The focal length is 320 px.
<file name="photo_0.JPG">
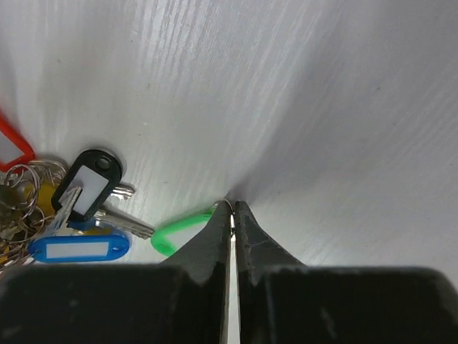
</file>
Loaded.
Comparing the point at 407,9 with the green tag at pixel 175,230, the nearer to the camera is the point at 407,9.
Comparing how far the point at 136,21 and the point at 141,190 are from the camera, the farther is the point at 141,190.
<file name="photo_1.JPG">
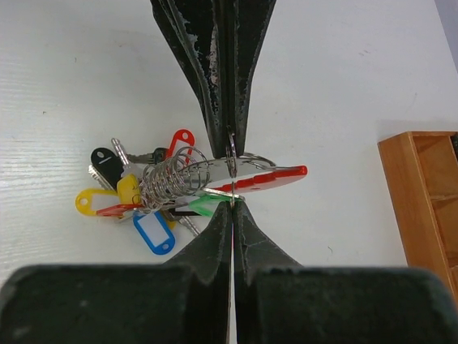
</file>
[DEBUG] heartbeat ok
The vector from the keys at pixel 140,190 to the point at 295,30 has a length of 12.6 inches.
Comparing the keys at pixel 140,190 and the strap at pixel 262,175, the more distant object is the keys.
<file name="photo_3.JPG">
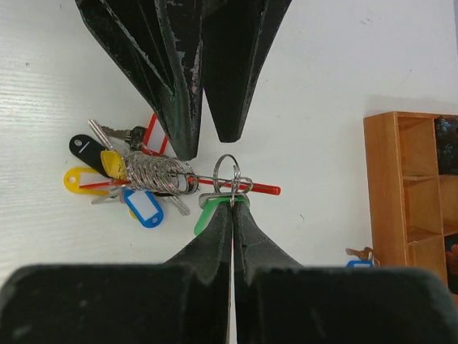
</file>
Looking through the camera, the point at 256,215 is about 13.8 inches away.
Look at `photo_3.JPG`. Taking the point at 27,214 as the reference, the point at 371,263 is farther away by 6.7 inches.
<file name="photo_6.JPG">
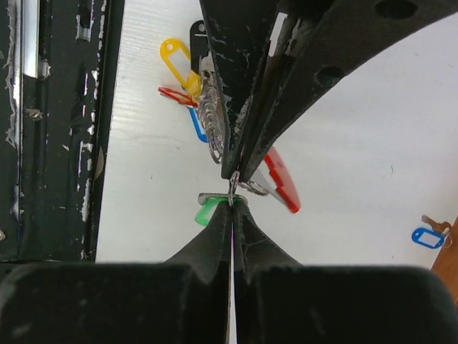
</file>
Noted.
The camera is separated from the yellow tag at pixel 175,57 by 11.0 inches.
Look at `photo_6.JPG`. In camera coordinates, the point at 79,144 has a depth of 11.5 inches.
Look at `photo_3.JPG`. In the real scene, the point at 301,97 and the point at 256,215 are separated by 6.2 inches, point to point.
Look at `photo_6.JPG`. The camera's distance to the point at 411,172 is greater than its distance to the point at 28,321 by 13.0 inches.
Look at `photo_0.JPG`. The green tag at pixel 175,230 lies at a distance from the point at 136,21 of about 3.9 inches.
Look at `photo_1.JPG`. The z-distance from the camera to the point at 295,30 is 16.4 inches.
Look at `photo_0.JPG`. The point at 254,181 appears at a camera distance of 5.6 inches.
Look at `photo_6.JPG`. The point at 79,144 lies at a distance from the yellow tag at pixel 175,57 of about 4.7 inches.
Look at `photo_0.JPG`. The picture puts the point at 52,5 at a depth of 4.6 inches.
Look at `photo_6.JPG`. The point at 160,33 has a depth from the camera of 10.7 inches.
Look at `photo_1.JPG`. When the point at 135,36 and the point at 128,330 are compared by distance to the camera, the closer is the point at 128,330.
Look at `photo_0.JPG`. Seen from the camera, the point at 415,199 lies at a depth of 5.3 inches.
